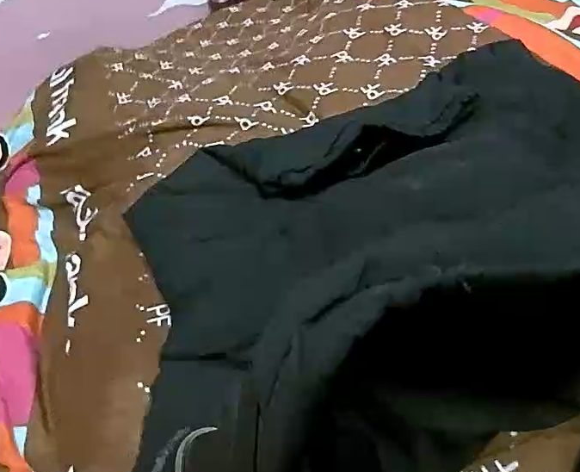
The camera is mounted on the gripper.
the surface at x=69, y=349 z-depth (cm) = 56.4
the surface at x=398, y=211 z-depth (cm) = 45.5
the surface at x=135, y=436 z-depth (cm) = 41.5
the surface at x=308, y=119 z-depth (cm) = 75.8
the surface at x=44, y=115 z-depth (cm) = 104.7
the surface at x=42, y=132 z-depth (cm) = 102.2
